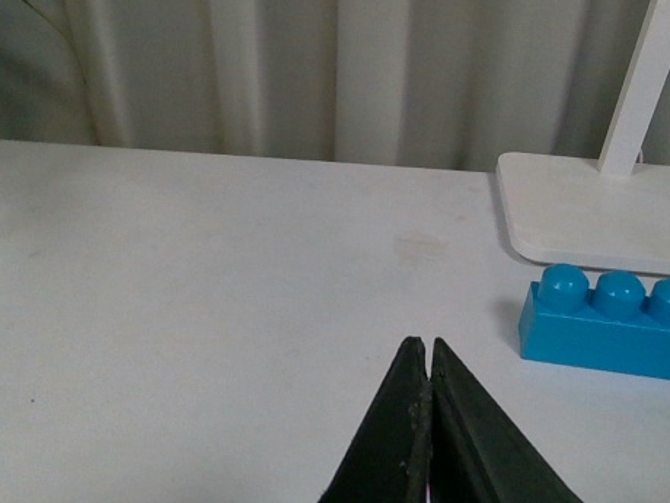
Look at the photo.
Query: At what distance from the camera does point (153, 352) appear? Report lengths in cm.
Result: 35.6 cm
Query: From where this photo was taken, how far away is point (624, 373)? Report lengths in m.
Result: 0.343 m
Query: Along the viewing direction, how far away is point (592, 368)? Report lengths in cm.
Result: 34.5 cm
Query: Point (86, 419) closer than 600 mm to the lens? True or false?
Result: True
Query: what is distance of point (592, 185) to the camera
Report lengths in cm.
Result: 50.8 cm
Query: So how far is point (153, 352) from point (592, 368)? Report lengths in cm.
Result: 26.6 cm
